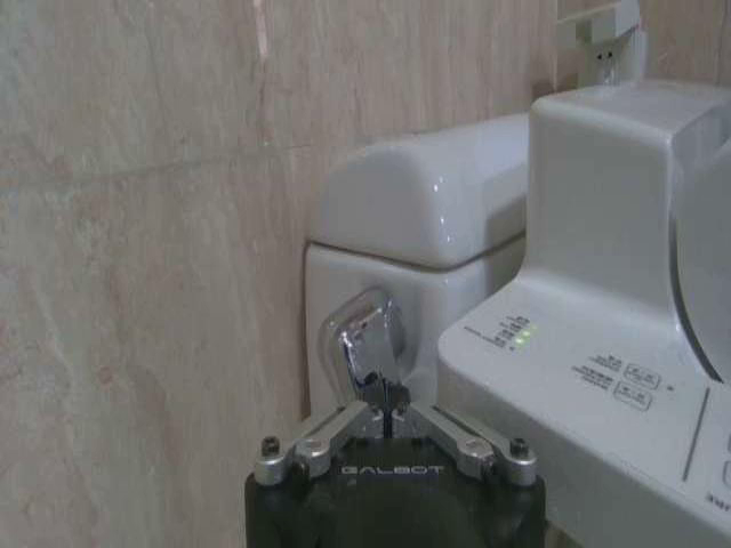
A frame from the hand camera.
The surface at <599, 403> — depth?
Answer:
15 cm
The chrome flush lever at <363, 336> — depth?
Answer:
21 cm
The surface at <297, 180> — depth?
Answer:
38 cm
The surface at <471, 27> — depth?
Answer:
58 cm
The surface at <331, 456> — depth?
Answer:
13 cm
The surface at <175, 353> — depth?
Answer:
30 cm
